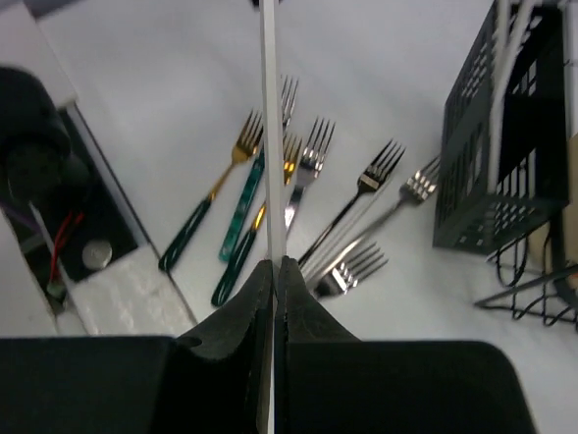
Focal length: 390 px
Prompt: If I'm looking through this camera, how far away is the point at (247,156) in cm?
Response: 41.0 cm

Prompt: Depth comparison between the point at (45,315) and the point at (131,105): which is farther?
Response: the point at (131,105)

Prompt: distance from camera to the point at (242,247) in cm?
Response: 37.4 cm

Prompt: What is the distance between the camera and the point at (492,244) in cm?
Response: 29.6 cm

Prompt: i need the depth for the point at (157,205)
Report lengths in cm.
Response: 40.2 cm

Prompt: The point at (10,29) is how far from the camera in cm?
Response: 48.8 cm

